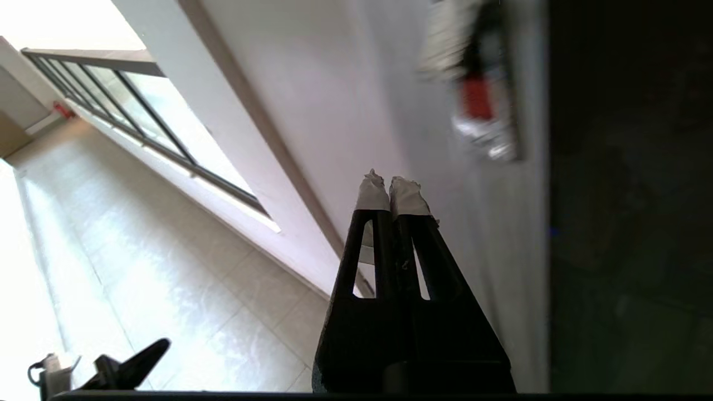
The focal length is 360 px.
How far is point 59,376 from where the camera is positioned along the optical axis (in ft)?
1.589

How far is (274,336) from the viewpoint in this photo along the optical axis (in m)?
1.790

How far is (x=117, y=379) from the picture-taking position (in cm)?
51.5
